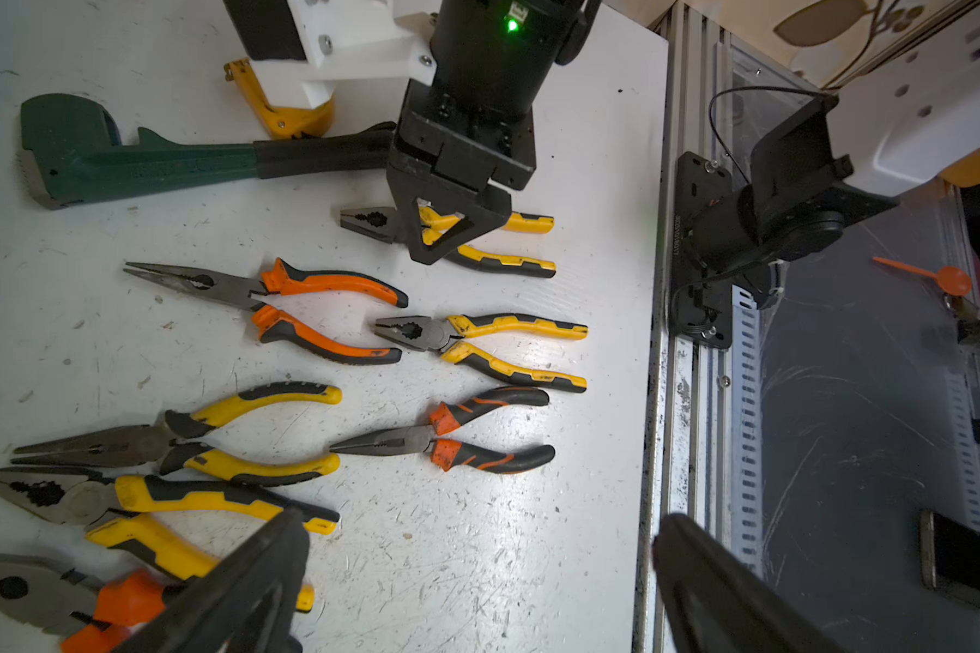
Centering the claw on the pliers @ (224, 288) means moving it 16.2 centimetres left and 0.3 centimetres up.
To be level with the pliers @ (224, 288), the gripper must still advance 15.2 centimetres.
Compared with the fingertips, the yellow-and-black plier @ (165, 442) sits off to the side by 18.1 centimetres left.
The range from the camera to the yellow-and-black plier @ (165, 442) is 20.9 centimetres.
